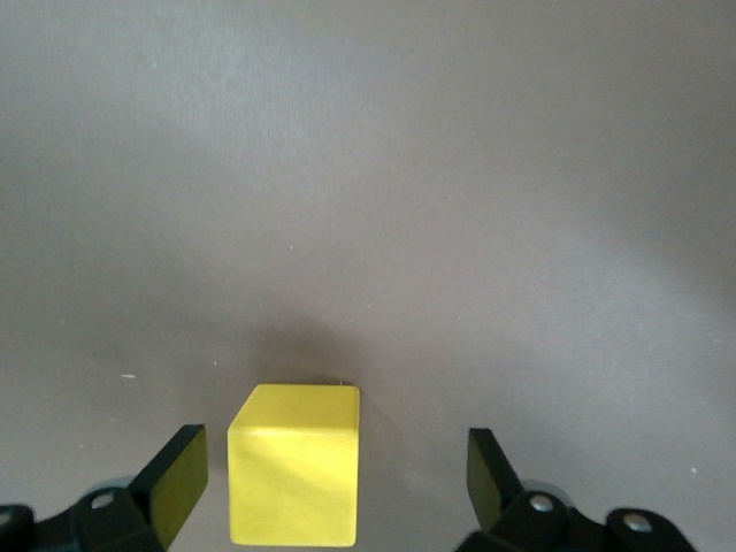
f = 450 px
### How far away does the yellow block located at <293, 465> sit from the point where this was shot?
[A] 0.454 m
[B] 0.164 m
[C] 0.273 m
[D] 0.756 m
B

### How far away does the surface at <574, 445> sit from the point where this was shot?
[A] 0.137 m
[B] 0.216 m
B

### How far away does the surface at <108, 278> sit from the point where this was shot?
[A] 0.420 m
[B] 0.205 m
B

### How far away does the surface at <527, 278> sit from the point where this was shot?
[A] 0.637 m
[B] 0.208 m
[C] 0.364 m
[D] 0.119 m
B

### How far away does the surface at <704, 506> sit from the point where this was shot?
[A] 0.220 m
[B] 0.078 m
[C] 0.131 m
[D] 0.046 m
A

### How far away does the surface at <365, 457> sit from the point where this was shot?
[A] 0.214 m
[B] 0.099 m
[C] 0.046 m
A

